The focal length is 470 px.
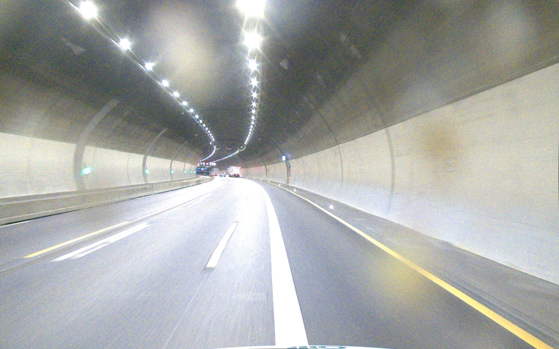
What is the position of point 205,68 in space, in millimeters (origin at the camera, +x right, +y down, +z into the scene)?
(-5208, -6550, 31264)

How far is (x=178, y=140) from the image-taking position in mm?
64609

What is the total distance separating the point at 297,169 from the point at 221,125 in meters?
21.7

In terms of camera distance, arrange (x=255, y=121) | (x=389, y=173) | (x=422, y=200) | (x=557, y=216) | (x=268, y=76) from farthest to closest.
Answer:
(x=255, y=121)
(x=268, y=76)
(x=389, y=173)
(x=422, y=200)
(x=557, y=216)

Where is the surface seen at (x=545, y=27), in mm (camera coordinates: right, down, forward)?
(3678, -1928, 6609)

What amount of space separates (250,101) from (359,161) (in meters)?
22.2

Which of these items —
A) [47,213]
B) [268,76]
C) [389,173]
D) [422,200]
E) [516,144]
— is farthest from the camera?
[268,76]

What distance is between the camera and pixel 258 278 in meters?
6.94

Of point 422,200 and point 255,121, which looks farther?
point 255,121

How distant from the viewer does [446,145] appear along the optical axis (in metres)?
11.3

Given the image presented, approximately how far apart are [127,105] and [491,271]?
31536mm

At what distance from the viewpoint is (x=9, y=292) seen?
5.99 meters

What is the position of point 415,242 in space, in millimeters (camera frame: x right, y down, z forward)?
(2846, 1476, 10191)

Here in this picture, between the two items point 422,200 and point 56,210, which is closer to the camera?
point 422,200

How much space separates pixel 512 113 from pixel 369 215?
29.2ft

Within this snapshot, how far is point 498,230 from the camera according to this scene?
859 cm

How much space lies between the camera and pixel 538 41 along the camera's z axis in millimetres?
6874

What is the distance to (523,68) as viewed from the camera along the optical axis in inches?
295

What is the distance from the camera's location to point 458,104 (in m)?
10.1

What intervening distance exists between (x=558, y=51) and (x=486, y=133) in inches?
111

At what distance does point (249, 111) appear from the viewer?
49.0 metres

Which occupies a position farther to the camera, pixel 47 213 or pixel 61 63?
pixel 61 63

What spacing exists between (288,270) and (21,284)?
12.4ft
